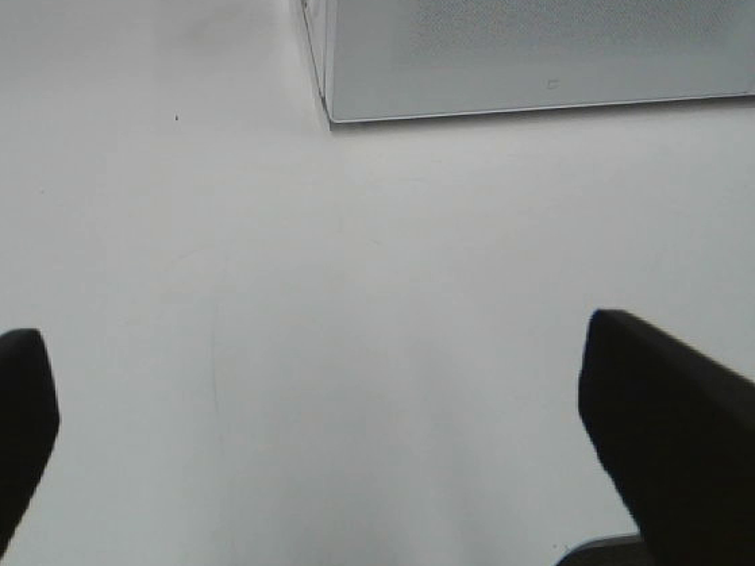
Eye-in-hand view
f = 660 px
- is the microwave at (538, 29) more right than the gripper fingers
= Yes.
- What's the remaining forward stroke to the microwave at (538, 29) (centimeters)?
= 39.8
